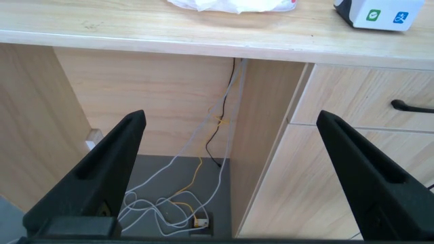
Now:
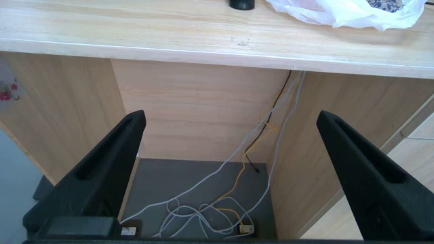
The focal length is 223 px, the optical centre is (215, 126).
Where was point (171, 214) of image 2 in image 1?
[127, 208]
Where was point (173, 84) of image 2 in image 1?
[121, 77]
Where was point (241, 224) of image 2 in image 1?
[195, 217]
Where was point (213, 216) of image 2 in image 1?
[169, 210]
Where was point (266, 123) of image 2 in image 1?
[221, 117]
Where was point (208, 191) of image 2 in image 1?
[167, 185]
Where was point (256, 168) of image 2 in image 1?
[218, 163]
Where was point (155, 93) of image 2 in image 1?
[106, 87]
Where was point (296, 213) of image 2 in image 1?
[240, 206]
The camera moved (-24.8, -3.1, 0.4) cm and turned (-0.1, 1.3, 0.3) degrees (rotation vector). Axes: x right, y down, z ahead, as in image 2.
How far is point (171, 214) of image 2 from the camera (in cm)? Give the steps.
In image 1: (127, 208)
Lens distortion: small
Without the rotation = (127, 208) rotated by (0.1, -1.3, -0.3) degrees = (122, 209)
Disparity in x = 122 − 171 = -49 px
Pixels from centre = 122 − 215 = -93 px
Depth = (focal length × move right − pixels from centre × move ahead) / disparity = (223 × (-24.8) − (-93) × 0.4) / (-49) = (-5530.4 − (-37.2)) / (-49) = -5493.2 / (-49) = 112.1 cm
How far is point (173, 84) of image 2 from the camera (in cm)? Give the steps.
In image 1: (121, 77)
Lens distortion: small
Without the rotation = (121, 77) rotated by (0.1, -1.3, -0.3) degrees = (115, 77)
Disparity in x = 115 − 173 = -58 px
Pixels from centre = 115 − 215 = -100 px
Depth = (focal length × move right − pixels from centre × move ahead) / disparity = (223 × (-24.8) − (-100) × 0.4) / (-58) = (-5530.4 − (-40)) / (-58) = -5490.4 / (-58) = 94.7 cm
